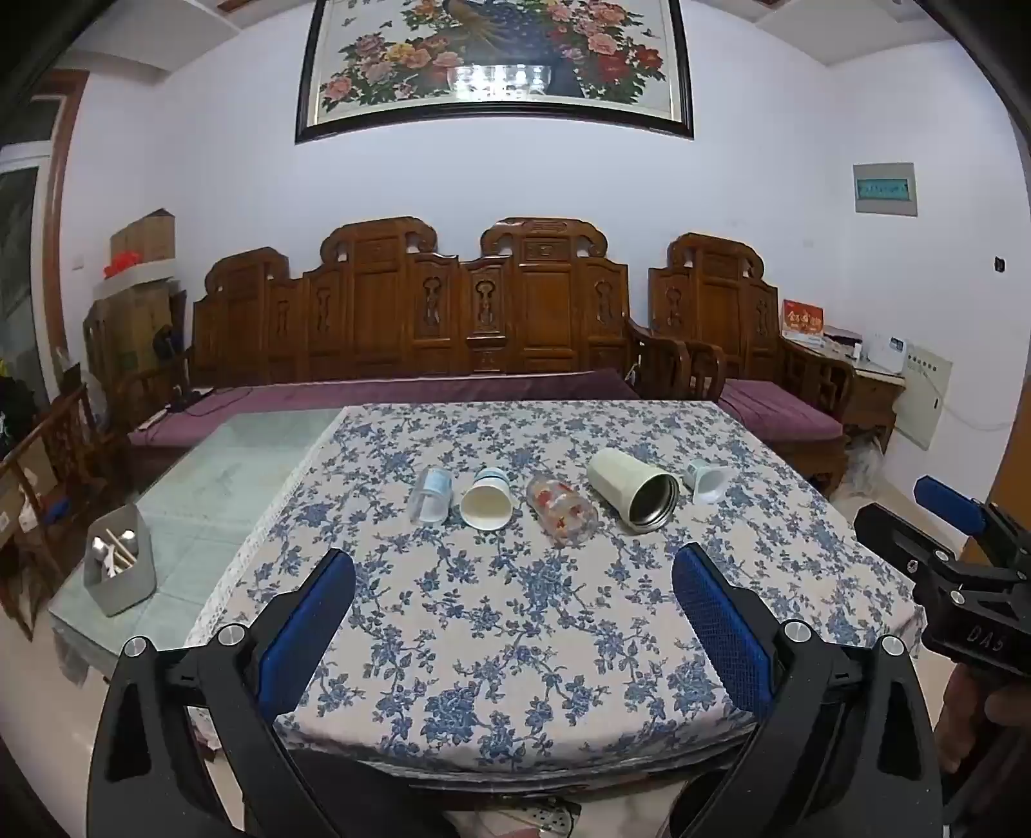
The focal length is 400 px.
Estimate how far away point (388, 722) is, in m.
0.274
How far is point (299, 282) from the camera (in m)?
1.474
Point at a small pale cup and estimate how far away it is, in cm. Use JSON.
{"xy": [709, 482], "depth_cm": 57.7}
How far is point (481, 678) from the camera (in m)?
0.327
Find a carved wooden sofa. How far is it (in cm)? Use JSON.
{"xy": [412, 316], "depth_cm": 153.3}
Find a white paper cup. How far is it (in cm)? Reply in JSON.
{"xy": [488, 499], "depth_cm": 52.6}
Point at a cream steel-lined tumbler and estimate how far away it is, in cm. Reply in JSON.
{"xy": [635, 488], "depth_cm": 49.5}
